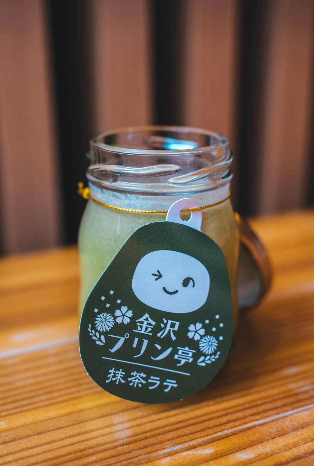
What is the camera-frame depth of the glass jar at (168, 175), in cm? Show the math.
Opposite edges: (98, 135), (235, 325)
Real size across the view ~ 8.2 cm
Apparent size = sqrt((235 - 98)**2 + (325 - 135)**2) = 234 px
Focal length ~ 650 px
Distance = focal length * real size / apparent size = 650 * 8.2 / 234 = 22.8 cm
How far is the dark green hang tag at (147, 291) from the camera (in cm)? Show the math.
Opposite edges: (172, 205), (172, 401)
Real size across the view ~ 6.7 cm
Apparent size = 401 - 205 = 196 px
Distance = focal length * real size / apparent size = 650 * 6.7 / 196 = 22.2 cm
